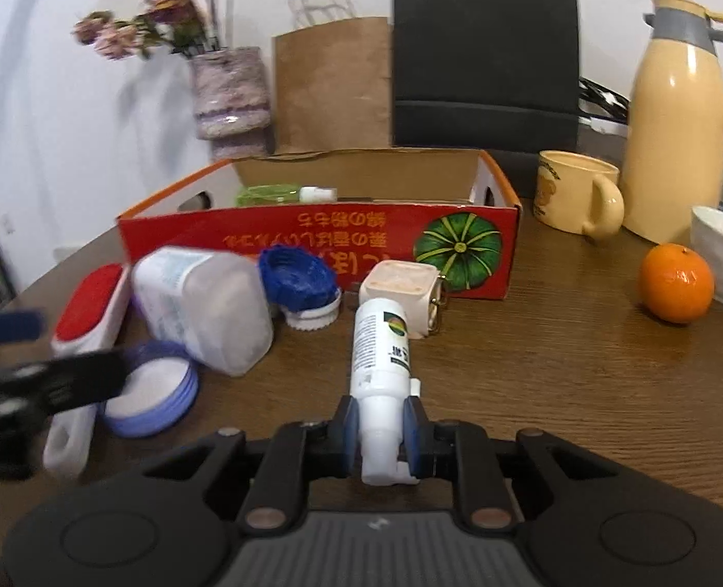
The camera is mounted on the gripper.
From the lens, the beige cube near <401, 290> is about 224 mm away.
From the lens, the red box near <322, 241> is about 265 mm away.
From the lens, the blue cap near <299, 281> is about 239 mm away.
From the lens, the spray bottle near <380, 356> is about 154 mm away.
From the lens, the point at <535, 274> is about 298 mm away.
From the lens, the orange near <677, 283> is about 203 mm away.
